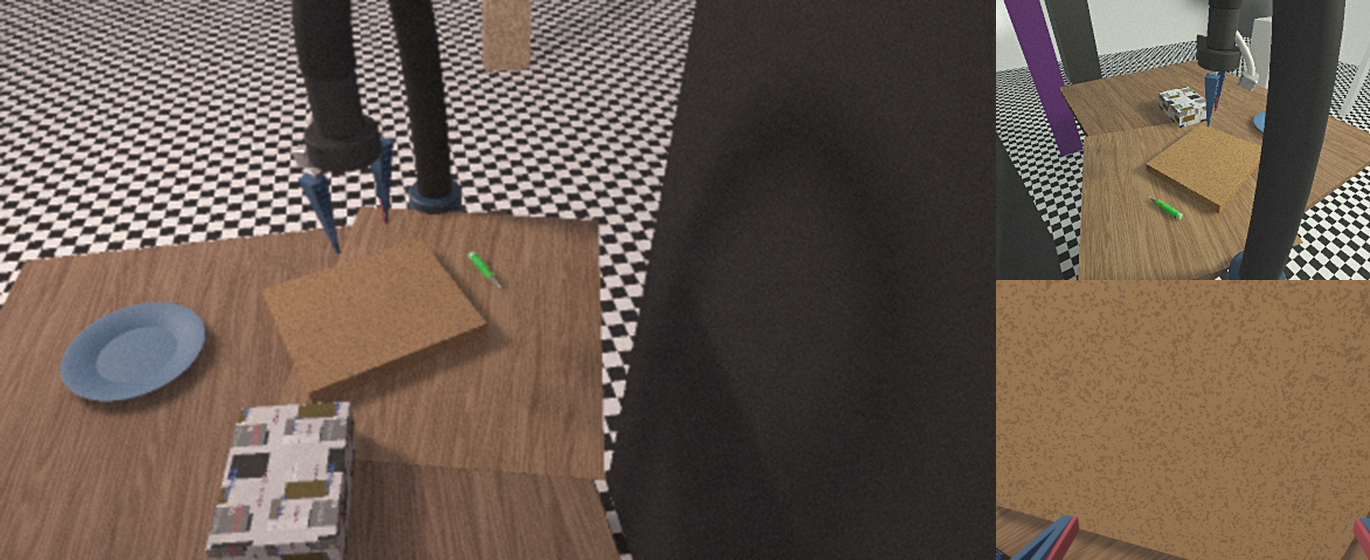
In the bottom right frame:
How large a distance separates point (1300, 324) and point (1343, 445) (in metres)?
0.075

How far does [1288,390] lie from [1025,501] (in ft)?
0.563

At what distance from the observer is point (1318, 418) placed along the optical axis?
207 mm

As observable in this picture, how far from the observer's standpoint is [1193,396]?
20.7cm

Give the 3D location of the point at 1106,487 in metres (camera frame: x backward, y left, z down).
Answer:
(-0.230, 0.046, 0.041)

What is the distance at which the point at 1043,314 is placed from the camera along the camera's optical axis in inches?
7.76

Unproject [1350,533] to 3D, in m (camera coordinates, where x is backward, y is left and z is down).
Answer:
(-0.232, -0.107, 0.073)

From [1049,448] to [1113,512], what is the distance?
5.6 cm

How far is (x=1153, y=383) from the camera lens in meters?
0.206

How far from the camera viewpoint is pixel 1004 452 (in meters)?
0.226

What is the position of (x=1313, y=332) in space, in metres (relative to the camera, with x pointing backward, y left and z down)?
(-0.191, -0.068, -0.046)

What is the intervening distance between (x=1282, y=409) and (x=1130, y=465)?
94mm

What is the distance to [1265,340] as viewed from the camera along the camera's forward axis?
195mm

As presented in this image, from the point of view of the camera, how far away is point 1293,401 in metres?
0.205

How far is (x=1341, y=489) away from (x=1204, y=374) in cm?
11.0

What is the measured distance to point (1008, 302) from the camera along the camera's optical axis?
196mm

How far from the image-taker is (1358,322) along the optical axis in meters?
0.188
